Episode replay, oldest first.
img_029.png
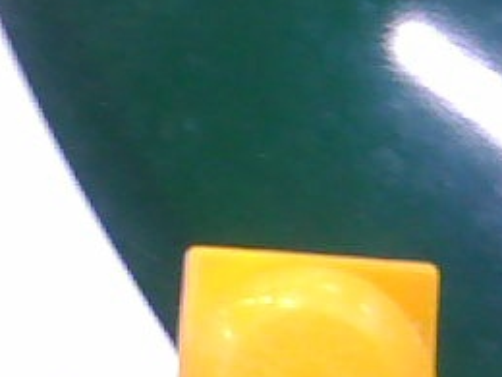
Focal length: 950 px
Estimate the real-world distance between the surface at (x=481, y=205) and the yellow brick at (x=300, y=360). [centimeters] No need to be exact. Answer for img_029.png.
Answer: 26
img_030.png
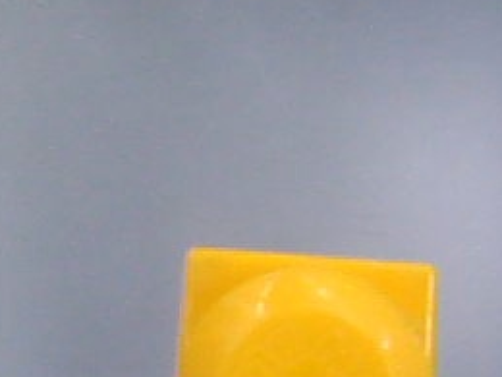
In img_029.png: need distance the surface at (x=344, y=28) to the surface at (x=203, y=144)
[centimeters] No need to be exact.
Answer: 8
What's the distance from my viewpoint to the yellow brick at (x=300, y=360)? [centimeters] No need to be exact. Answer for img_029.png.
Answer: 10
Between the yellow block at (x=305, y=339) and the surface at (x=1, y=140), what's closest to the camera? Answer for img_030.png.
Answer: yellow block at (x=305, y=339)
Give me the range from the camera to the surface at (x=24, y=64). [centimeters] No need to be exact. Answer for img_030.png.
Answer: 126
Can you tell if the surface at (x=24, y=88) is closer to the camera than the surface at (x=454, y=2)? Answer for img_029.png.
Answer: yes
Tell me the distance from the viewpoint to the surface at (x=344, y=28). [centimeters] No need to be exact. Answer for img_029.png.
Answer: 38
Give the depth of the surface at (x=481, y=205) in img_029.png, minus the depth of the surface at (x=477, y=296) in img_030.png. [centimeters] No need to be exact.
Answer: -83
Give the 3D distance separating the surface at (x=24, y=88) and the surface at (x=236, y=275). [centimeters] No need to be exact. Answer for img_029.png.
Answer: 24
